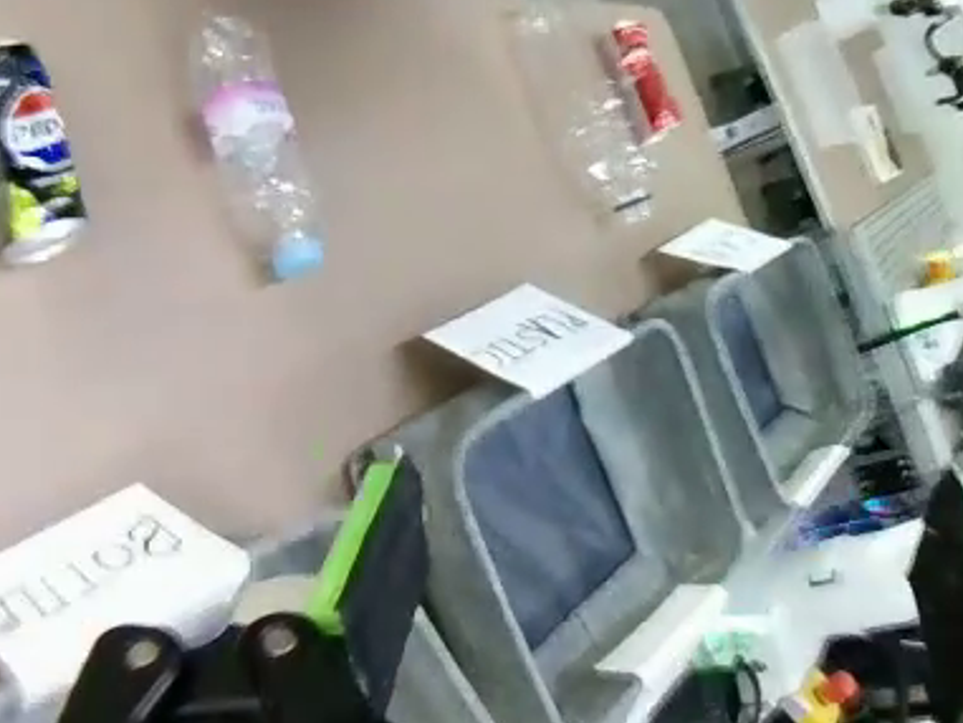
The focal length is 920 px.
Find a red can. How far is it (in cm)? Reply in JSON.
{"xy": [633, 44], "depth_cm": 97.6}
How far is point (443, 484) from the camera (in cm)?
50.9
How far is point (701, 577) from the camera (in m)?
0.73
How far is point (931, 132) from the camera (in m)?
2.91
